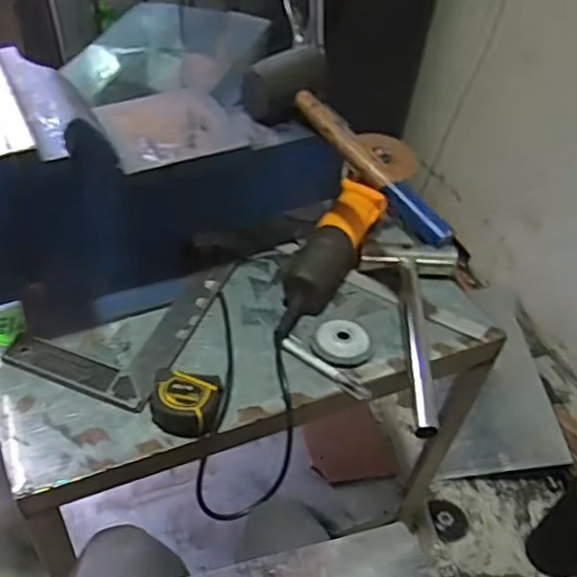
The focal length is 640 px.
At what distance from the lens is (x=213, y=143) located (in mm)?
746

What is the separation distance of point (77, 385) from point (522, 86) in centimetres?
119.1

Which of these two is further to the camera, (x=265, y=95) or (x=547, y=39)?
(x=547, y=39)

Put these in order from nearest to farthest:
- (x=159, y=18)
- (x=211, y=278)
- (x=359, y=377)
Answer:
(x=359, y=377)
(x=211, y=278)
(x=159, y=18)

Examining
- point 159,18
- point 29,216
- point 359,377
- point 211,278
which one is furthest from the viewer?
point 159,18

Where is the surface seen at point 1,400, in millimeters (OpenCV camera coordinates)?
(-327, 126, 678)

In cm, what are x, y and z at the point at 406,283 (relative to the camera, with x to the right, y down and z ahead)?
(14.5, 0.0, 86.7)

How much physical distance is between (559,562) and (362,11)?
4.278 ft

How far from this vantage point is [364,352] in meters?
0.775

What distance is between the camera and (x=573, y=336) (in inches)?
61.85

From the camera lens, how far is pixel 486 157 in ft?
5.409

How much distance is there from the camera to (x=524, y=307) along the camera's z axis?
1.670 meters

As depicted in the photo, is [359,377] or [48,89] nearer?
[48,89]

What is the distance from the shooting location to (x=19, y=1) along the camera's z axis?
153.8 cm

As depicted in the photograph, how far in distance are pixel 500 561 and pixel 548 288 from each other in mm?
685

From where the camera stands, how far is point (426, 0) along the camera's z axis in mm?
1696

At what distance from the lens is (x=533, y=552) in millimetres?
1171

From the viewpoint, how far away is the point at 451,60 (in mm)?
1647

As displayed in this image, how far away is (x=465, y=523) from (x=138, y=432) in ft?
2.605

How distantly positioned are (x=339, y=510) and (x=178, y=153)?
0.667m

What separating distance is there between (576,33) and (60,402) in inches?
48.06

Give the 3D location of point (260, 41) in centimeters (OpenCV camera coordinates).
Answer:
(-5.4, -37.8, 109.6)
